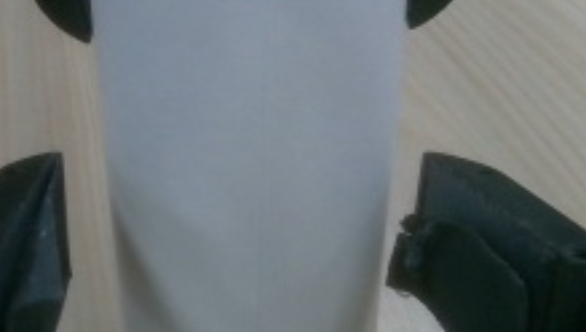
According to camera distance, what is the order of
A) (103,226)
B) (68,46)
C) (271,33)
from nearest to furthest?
1. (271,33)
2. (103,226)
3. (68,46)

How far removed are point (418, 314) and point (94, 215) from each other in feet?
0.347

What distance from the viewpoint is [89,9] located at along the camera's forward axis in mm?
93

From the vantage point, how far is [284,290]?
92 millimetres

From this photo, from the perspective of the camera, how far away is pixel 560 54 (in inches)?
10.43

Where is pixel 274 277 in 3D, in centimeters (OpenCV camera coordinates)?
(-0.3, 1.7, 9.1)

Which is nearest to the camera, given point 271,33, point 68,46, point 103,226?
point 271,33

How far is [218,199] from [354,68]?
0.088 feet

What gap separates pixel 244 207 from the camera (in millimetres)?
86

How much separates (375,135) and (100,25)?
4.4 cm

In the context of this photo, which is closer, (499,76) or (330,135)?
(330,135)

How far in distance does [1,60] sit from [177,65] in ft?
0.641

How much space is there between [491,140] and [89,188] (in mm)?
146

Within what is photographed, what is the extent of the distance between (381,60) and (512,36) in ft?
0.677

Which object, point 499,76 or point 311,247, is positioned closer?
point 311,247

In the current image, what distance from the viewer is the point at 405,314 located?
178mm

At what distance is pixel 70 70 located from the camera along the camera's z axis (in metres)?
0.234

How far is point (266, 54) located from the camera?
0.250 feet

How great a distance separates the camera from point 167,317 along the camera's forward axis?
0.095m

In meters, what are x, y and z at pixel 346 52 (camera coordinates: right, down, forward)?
(0.007, -0.015, 0.080)

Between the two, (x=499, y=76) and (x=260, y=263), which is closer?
(x=260, y=263)

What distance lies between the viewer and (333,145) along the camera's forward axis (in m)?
0.086

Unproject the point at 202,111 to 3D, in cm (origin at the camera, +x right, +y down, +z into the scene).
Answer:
(-1.3, -0.8, 7.9)
